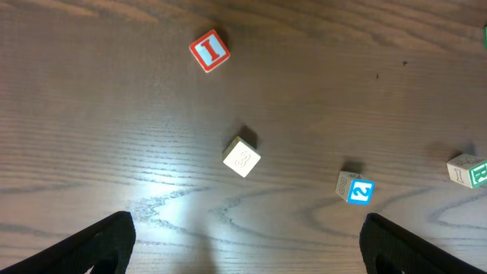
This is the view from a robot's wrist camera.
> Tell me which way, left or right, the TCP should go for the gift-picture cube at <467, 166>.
right
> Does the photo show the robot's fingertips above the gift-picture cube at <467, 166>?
no
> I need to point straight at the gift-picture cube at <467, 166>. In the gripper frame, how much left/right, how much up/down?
right: 283 mm / down: 98 mm
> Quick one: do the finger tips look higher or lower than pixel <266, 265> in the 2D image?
higher
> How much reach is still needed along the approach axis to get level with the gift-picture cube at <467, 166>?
~194 mm
